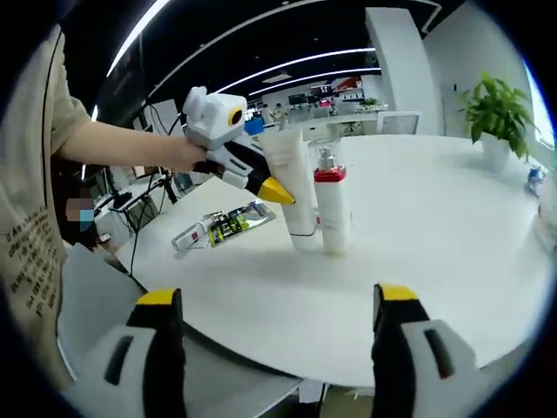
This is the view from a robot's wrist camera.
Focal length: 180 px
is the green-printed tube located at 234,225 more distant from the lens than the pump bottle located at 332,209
Yes
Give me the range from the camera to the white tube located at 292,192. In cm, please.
Maybe 24.3 centimetres.
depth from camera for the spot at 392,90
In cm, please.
I'd estimate 169.9 centimetres.
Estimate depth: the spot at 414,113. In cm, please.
About 85.5 centimetres.
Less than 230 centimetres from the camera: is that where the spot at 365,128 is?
No
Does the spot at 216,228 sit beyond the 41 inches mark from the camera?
No
